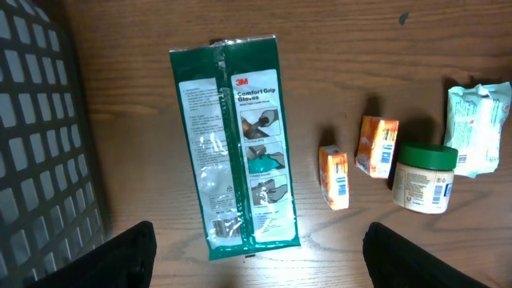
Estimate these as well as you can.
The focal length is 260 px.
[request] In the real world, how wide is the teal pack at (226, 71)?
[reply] approximately 5.3 inches
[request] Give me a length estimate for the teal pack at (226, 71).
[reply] approximately 11.9 inches
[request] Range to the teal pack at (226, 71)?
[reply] approximately 13.3 inches
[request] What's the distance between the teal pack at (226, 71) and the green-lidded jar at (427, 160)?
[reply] approximately 10.8 inches
